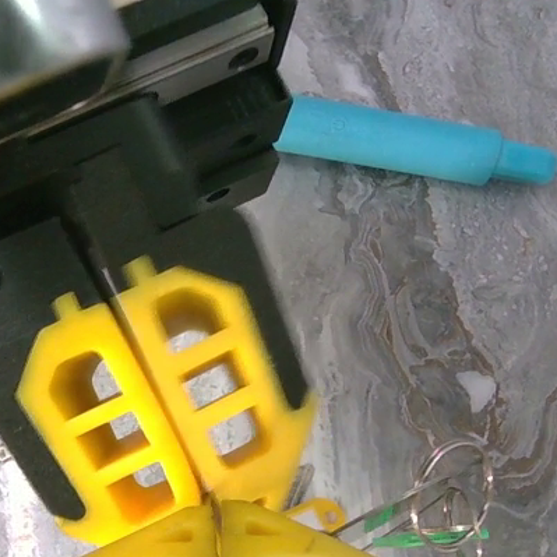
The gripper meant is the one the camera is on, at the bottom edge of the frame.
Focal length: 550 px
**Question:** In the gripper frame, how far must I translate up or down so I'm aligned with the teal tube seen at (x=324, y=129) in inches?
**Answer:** 1.6 inches up

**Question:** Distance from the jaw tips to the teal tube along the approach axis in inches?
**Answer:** 10.5 inches

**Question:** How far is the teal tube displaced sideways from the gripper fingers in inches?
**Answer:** 2.6 inches right

